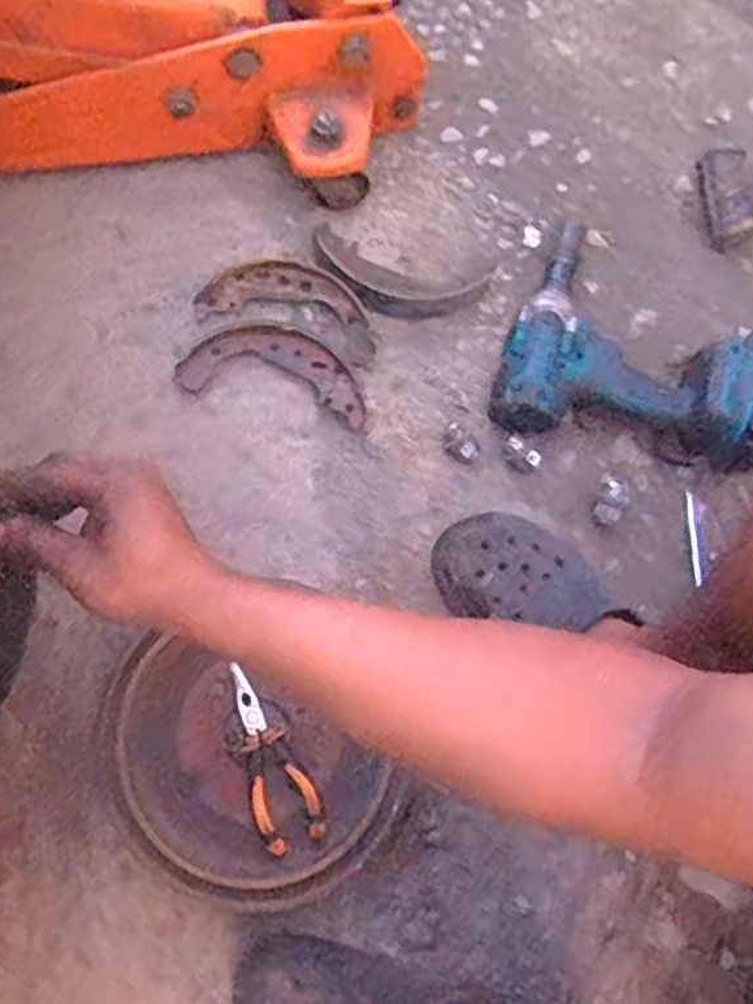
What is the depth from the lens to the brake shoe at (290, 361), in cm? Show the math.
Edge pixels: (174, 368), (367, 411)
Physical size across the line of sight ≈ 18.5 cm
Size in the image = √((367 - 174)² + (411 - 368)²) = 198 px
Focal length ≈ 800 px
Distance = focal length · physical size / size in the image = 800 · 18.5 / 198 = 74.7 cm
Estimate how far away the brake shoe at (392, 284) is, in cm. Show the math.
Edge pixels: (312, 240), (488, 285)
Physical size across the line of sight ≈ 17.3 cm
Size in the image = √((488 - 312)² + (285 - 240)²) = 182 px
Distance = focal length · physical size / size in the image = 800 · 17.3 / 182 = 76.0 cm
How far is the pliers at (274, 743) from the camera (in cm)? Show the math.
Edge pixels: (232, 662), (312, 840)
Physical size across the line of sight ≈ 16.0 cm
Size in the image = √((312 - 232)² + (840 - 662)²) = 195 px
Distance = focal length · physical size / size in the image = 800 · 16.0 / 195 = 65.6 cm
